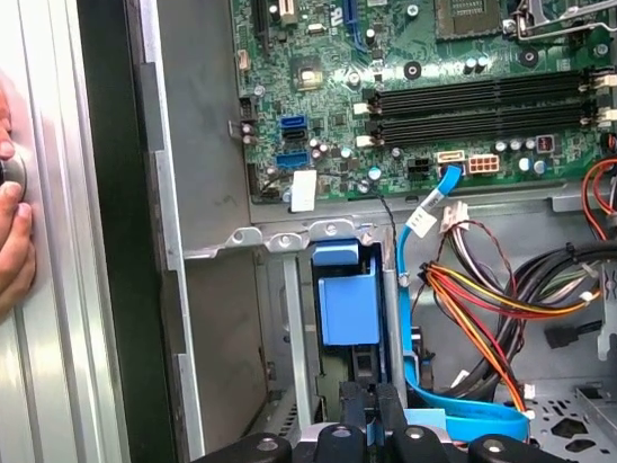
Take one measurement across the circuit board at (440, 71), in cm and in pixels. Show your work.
True size ≈ 24.2 cm
Endpoints: (237, 79), (609, 66)
Size in the image = √((609 − 237)² + (79 − 66)²) = 372 px
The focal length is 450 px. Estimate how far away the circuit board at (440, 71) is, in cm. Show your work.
Distance from the camera = focal length × true size ÷ size in the image = 450 × 24.2 ÷ 372 = 29.3 cm
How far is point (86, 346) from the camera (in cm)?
36.1
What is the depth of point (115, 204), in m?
0.16
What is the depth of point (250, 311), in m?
0.31
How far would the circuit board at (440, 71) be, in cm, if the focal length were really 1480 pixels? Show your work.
Distance from the camera = focal length × true size ÷ size in the image = 1480 × 24.2 ÷ 372 = 96.3 cm
